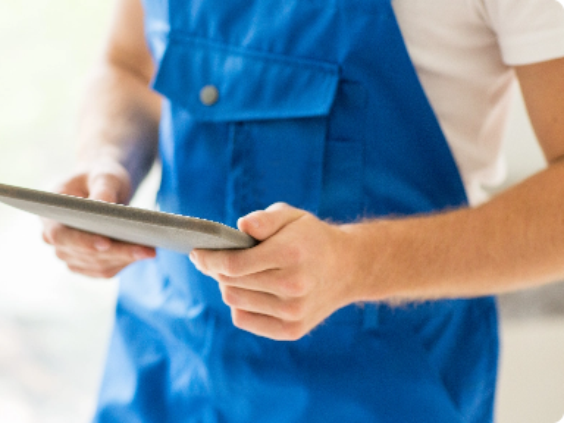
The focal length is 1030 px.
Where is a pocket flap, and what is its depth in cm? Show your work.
Pixel: (243, 82)
Endpoints: (157, 72), (335, 93)
Span in pixels = sqrt((335 - 157)^2 + (93 - 72)^2) = 179 px
Physical span: about 14.7 cm
Depth = focal length * physical span / span in pixels = 1030 * 14.7 / 179 = 84.6 cm
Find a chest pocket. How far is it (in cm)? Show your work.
Pixel: (256, 121)
Endpoints: (168, 43), (357, 212)
Span in pixels = sqrt((357 - 168)^2 + (212 - 43)^2) = 254 px
Physical span: about 20.7 cm
Depth = focal length * physical span / span in pixels = 1030 * 20.7 / 254 = 83.9 cm
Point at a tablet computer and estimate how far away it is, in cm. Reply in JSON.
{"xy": [122, 219], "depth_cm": 66.0}
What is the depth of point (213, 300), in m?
0.873
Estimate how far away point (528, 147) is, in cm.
114.1
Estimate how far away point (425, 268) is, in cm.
76.7
